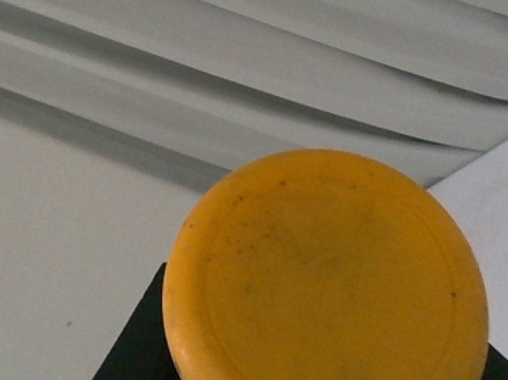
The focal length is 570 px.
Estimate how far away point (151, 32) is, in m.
0.598
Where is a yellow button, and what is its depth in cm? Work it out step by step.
Pixel: (326, 306)
Edge pixels: (164, 312), (485, 312)
Size in the image = 485 - 164 = 321 px
Real size ~ 3.7 cm
Distance from the camera = focal length * real size / size in the image = 570 * 3.7 / 321 = 6.6 cm
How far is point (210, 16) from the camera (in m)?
0.551
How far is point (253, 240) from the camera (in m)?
0.068
